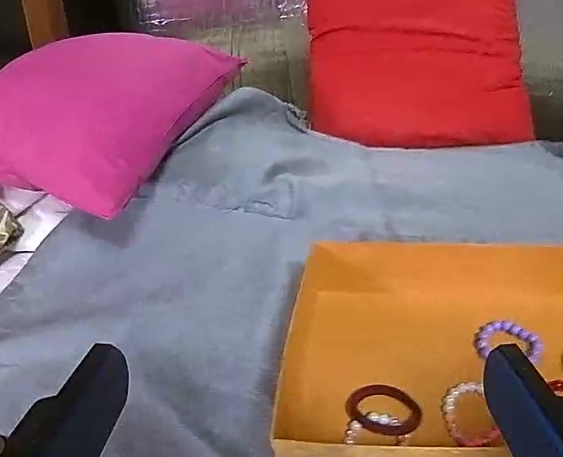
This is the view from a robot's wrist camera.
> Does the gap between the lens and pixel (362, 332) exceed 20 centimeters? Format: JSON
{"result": true}
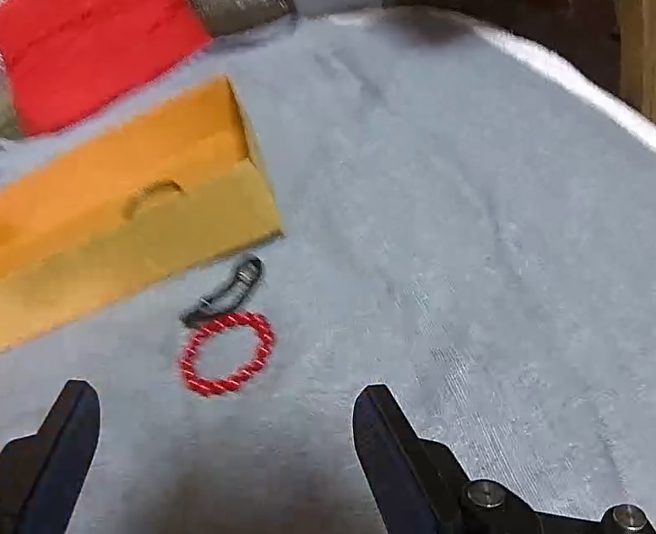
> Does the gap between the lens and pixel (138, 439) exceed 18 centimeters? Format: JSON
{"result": true}
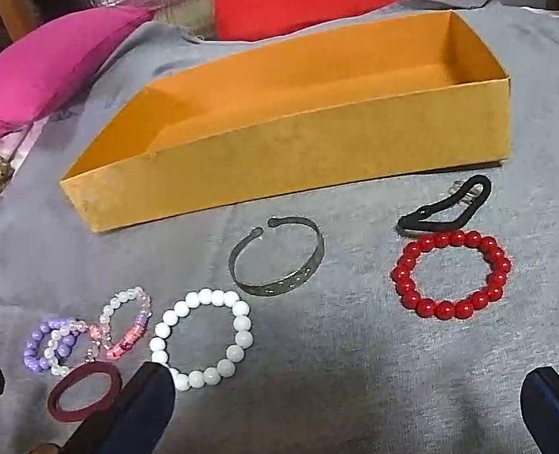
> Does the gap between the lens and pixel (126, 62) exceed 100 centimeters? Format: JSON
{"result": false}
